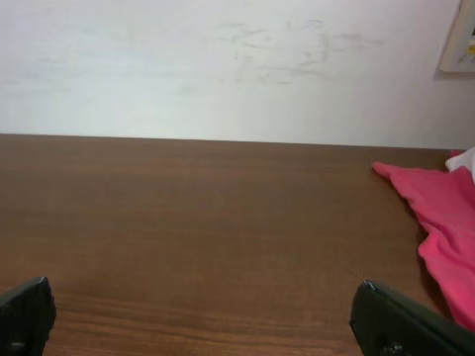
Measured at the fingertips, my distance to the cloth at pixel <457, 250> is 38 cm.
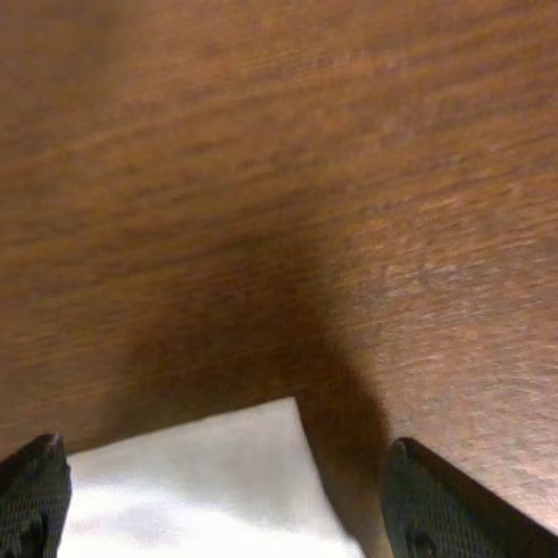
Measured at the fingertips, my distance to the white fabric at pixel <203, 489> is 2 cm.
